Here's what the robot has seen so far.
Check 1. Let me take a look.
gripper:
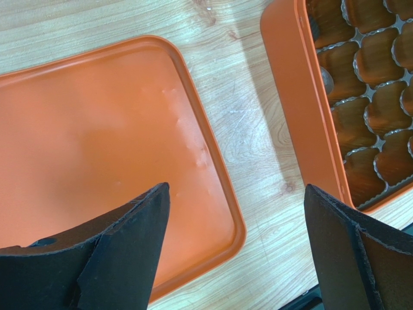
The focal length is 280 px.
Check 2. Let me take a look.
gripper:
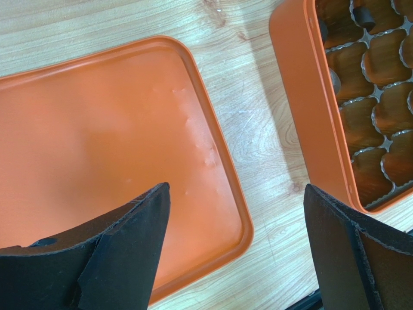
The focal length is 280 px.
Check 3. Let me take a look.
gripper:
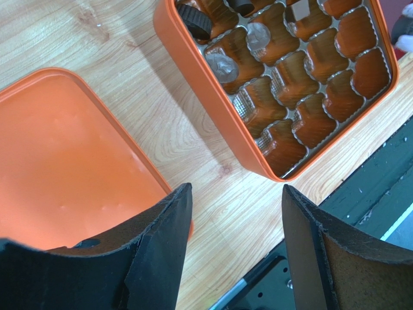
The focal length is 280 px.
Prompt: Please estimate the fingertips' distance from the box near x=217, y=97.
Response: ~9.7 cm

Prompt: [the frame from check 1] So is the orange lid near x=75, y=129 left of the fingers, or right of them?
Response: left

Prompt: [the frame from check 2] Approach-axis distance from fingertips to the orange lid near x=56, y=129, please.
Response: ~5.4 cm

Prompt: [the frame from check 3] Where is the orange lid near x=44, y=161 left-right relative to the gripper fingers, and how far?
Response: 15.1 cm to the left

